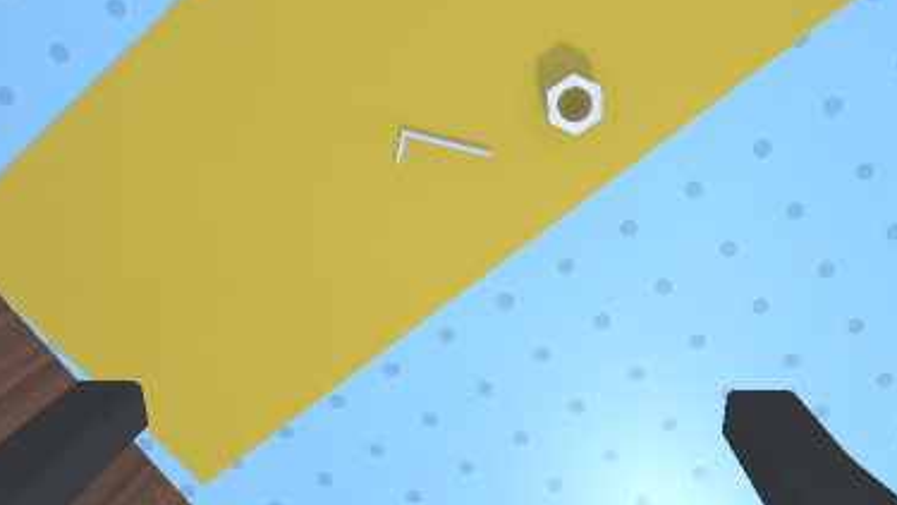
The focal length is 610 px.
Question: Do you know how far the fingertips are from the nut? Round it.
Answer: 23cm.

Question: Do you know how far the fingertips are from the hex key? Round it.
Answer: 23cm.

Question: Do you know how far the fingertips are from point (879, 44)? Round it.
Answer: 31cm.

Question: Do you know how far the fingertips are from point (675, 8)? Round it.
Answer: 27cm.

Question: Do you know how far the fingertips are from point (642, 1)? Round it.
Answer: 26cm.

